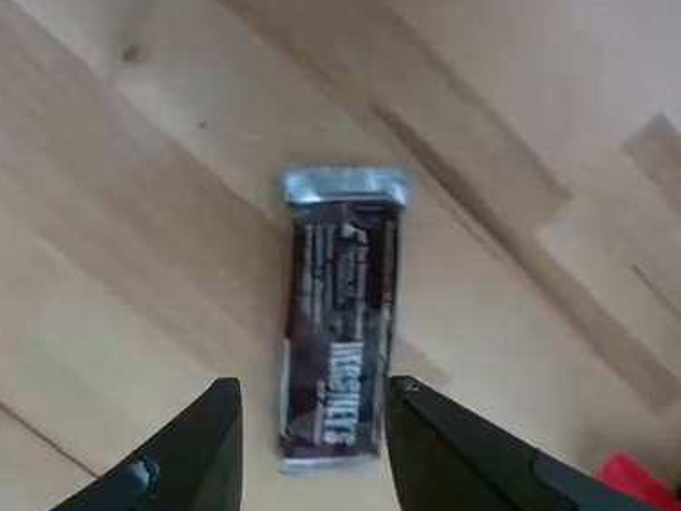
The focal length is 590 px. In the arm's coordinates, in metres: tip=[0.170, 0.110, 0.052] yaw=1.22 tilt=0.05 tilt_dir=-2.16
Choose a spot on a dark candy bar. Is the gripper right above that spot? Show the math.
Dark candy bar: at (340, 342)
Spot straight below the gripper: (321, 316)
Gap right in the picture ≈ 0.006 m
Gap up in the picture ≈ -0.006 m
Picture right, in the arm's axes = (cos(yaw), sin(yaw)) = (cos(1.22), sin(1.22)) = (0.344, 0.939)
Picture up, in the arm's axes = (-sin(yaw), cos(yaw)) = (-0.939, 0.344)
Move = gap right * picture right + gap up * picture up = 0.006 * (0.344, 0.939) + (-0.006) * (-0.939, 0.344) = (0.008, 0.004) m
New position = tip + move = (0.170, 0.110) + (0.008, 0.004) = (0.178, 0.114) m
Length of the move = sqrt(0.008^2 + 0.004^2) = 0.009 m
Lined up (within 0.02 m)? 0.009 < 0.02, so yes
